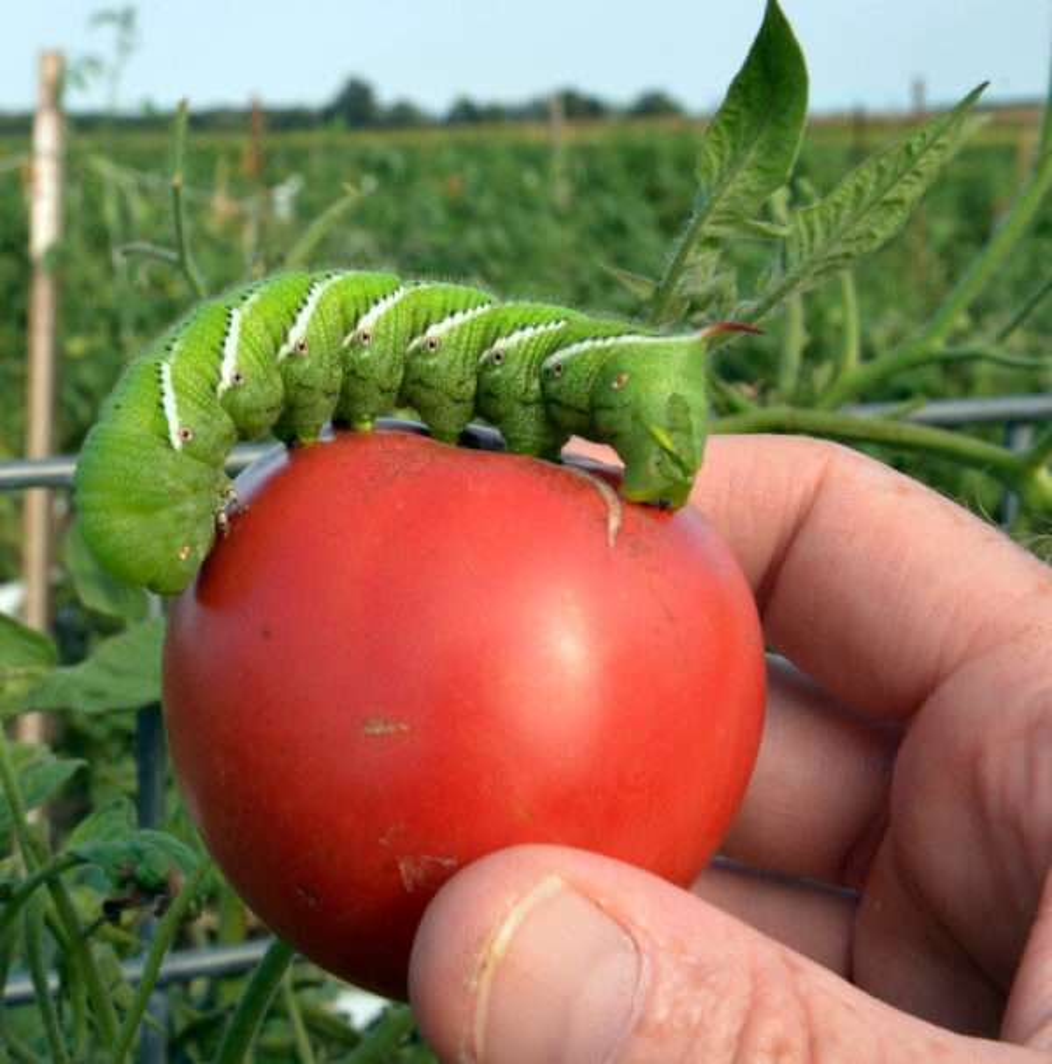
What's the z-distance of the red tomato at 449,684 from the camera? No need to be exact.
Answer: Roughly 26 centimetres.
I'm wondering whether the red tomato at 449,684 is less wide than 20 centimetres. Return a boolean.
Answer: True
